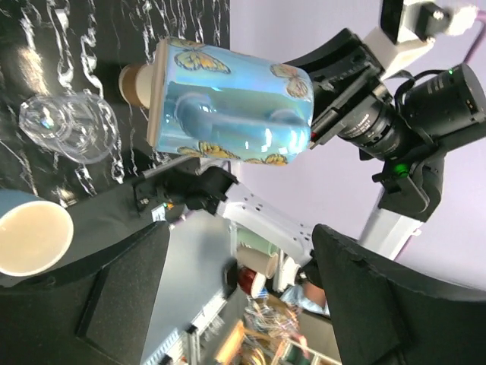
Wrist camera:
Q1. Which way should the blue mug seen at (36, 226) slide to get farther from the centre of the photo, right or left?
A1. left

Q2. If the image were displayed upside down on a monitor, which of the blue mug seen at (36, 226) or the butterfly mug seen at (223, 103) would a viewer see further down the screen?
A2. the butterfly mug

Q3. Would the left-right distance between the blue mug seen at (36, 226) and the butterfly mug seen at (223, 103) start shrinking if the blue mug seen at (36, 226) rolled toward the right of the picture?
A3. yes

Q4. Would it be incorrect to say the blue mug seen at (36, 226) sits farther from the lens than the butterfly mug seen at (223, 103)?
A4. no

